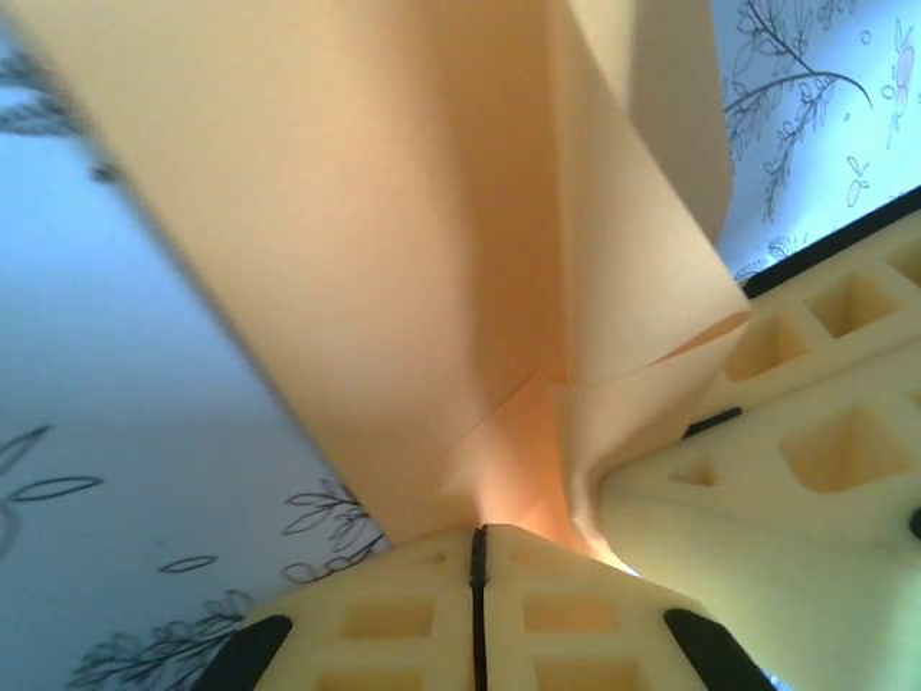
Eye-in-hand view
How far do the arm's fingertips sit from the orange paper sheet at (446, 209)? 6 cm
